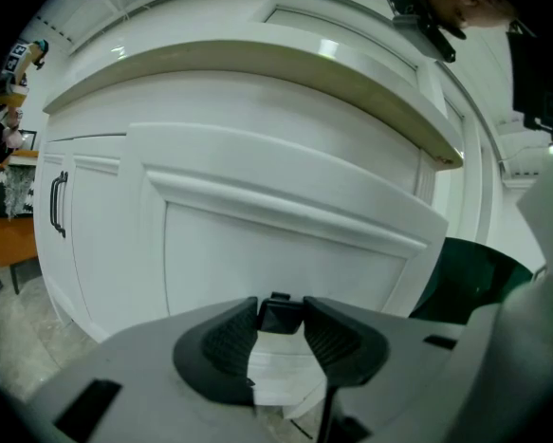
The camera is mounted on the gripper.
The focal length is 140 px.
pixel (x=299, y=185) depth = 8.8 cm
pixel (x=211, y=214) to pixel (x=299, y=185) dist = 6.1 cm
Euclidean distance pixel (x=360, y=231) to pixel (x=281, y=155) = 7.7 cm
